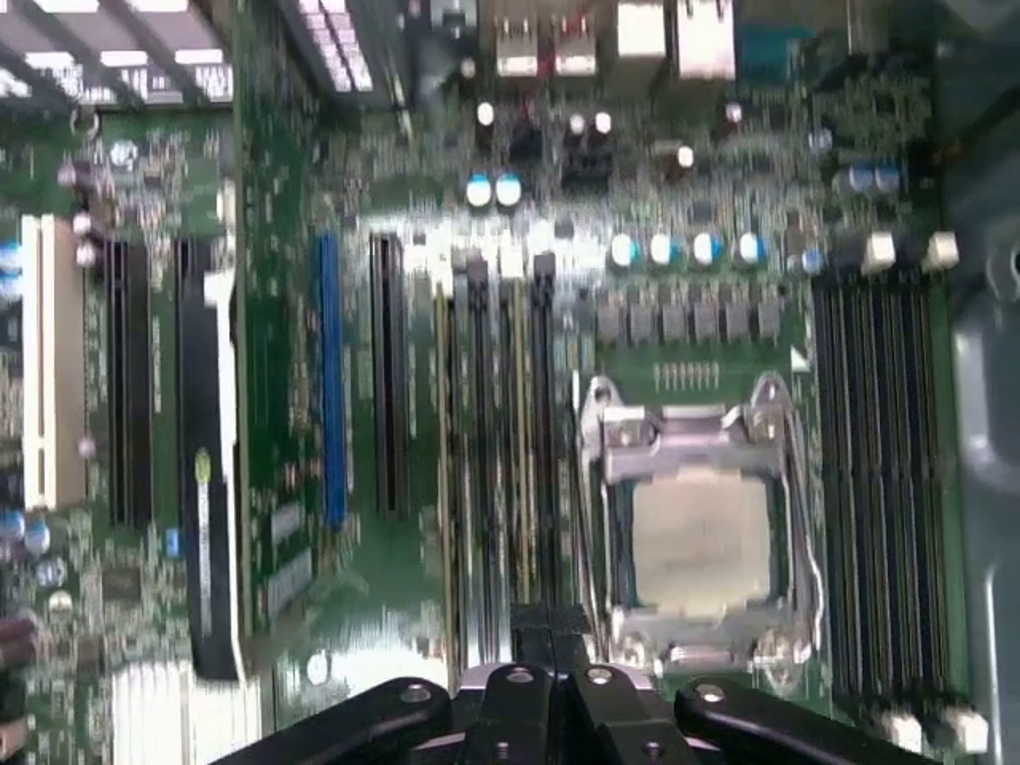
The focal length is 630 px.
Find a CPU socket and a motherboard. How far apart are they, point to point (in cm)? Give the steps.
CPU socket: at (703, 577), depth ≈ 19.8 cm
Motherboard: at (576, 327), depth ≈ 20.6 cm
Difference in the image plane ≈ 8.9 cm
Depth difference = 20.6 - 19.8 = 0.8 cm
Distance = sqrt(difference in the image plane^2 + depth difference^2) = sqrt(8.9^2 + 0.8^2) = 8.9 cm
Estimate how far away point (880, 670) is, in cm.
20.3
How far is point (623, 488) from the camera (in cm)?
20.0
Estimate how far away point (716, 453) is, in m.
0.201
